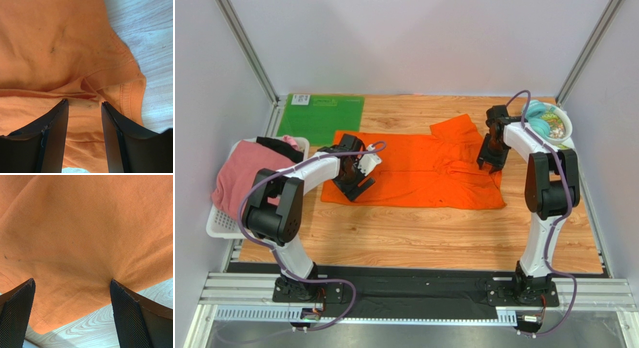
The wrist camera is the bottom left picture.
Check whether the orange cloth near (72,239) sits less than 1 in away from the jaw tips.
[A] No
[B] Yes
[A]

